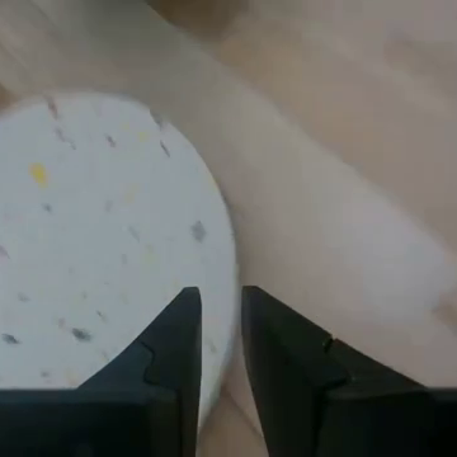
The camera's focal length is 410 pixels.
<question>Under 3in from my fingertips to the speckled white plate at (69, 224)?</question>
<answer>no</answer>
